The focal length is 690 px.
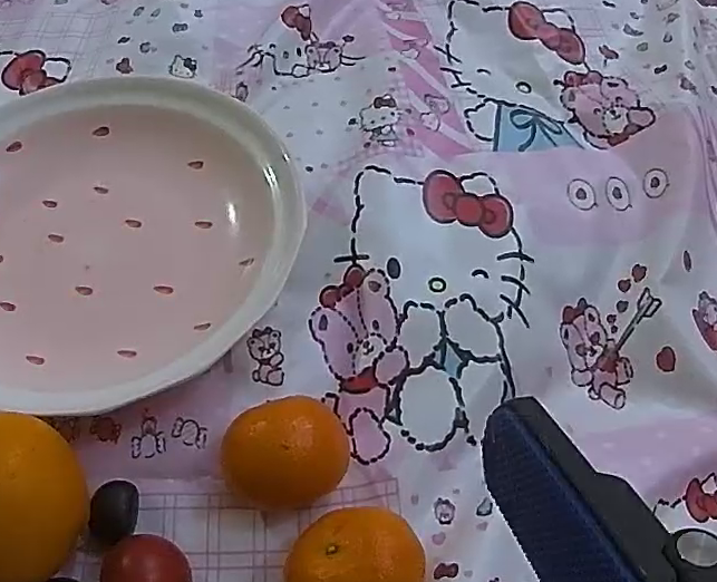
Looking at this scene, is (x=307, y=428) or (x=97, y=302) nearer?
(x=307, y=428)

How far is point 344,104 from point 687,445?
0.24 metres

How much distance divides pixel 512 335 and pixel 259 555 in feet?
0.42

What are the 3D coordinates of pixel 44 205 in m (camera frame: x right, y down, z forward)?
(-0.157, -0.042, 0.319)

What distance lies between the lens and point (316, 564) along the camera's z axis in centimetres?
20.0

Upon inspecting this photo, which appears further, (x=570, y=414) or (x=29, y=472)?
(x=570, y=414)

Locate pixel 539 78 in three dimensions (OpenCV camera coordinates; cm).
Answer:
(10.9, -11.8, 37.8)

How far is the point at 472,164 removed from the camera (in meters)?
0.33

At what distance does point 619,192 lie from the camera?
32.5cm

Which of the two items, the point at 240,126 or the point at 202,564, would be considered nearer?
the point at 202,564

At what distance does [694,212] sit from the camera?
0.31 metres

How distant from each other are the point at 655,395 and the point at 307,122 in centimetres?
21.9

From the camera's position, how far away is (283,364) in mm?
272

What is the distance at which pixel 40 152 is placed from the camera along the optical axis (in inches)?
12.99

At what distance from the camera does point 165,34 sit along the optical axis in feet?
1.24

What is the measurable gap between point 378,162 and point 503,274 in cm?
8.5

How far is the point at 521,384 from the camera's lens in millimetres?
271

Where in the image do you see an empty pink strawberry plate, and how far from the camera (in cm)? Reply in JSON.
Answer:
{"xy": [91, 241], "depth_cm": 30.8}
